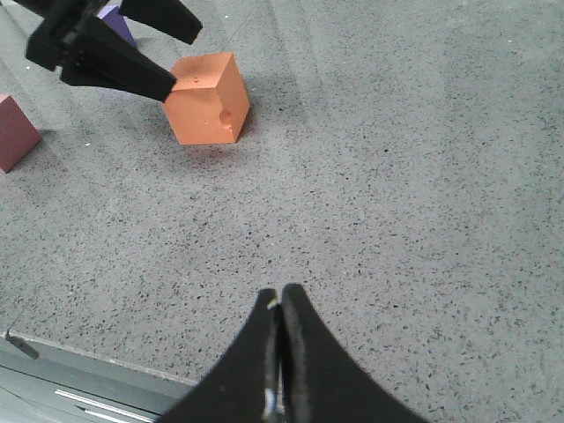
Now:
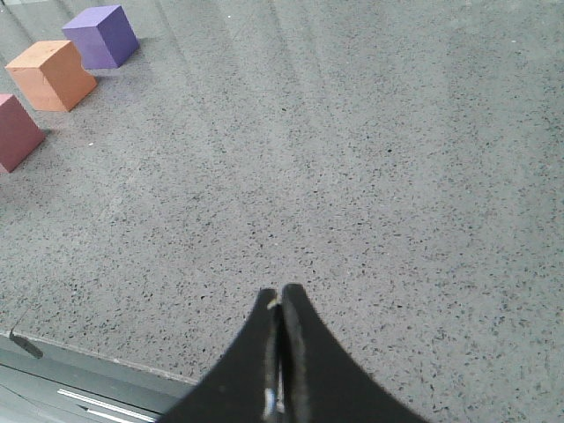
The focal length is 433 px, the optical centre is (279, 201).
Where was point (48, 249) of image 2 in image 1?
[44, 250]
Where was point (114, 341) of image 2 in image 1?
[109, 342]
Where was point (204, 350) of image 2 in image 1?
[200, 350]
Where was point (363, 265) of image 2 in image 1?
[359, 265]
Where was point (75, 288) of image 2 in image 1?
[71, 289]
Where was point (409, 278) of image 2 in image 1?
[405, 278]
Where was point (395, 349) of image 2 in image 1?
[391, 349]
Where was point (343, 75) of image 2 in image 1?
[340, 75]
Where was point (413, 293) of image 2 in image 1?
[409, 292]
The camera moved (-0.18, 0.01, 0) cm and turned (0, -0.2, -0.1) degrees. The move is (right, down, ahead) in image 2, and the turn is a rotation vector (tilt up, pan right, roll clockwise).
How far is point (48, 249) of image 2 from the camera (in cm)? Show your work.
In image 1: (44, 250)
Lens distortion: small
With the camera's turn undone = (44, 250) rotated by (0, 0.2, 0.1) degrees = (46, 249)
Parallax in x = 46 - 48 = -2 px, too small to triangulate
Estimated depth ≈ 37.2 cm
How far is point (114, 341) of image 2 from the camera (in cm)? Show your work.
In image 1: (109, 342)
Lens distortion: small
With the camera's turn undone = (109, 342) rotated by (0, 0.2, 0.1) degrees = (110, 342)
Parallax in x = 110 - 114 = -4 px, too small to triangulate
Estimated depth ≈ 29.3 cm
